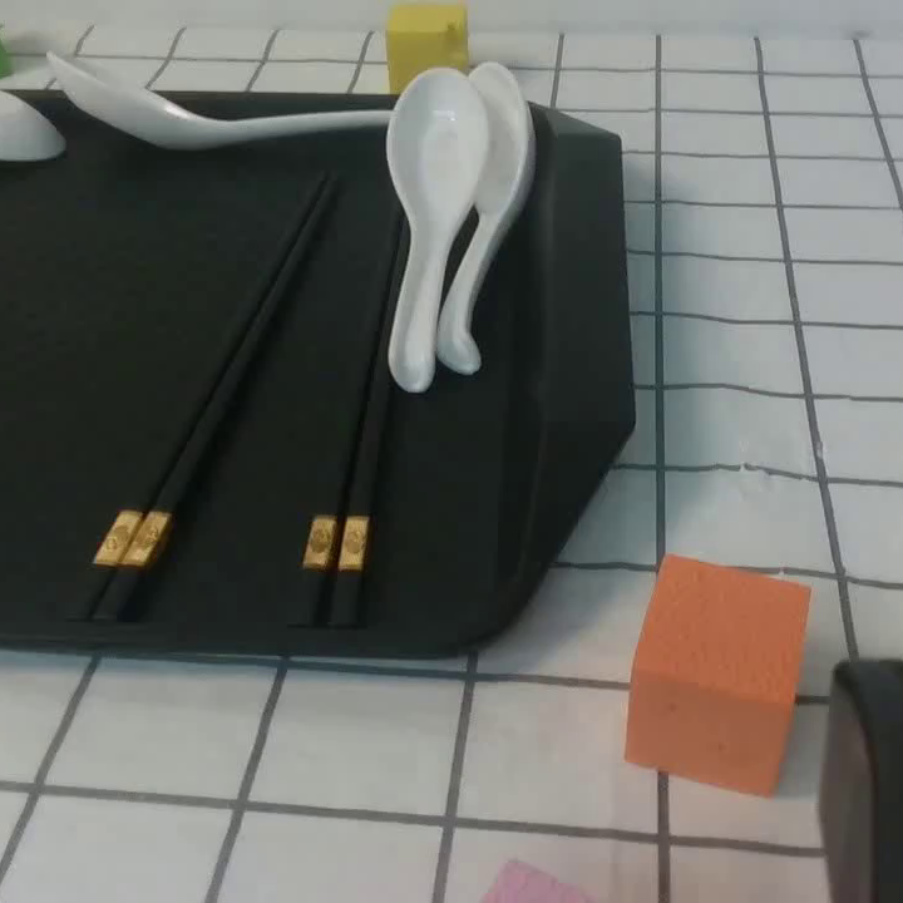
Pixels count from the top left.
[request] Could you tell me how long the orange cube is in the real world?
[A] 0.095 m
[B] 0.025 m
[C] 0.049 m
[D] 0.184 m
[reply] C
[request] gripper aperture needed for the orange cube?
[A] 0.035 m
[B] 0.073 m
[reply] A
[request] what depth is the spoons at
[A] 0.420 m
[B] 0.596 m
[C] 0.846 m
[D] 0.296 m
[reply] A
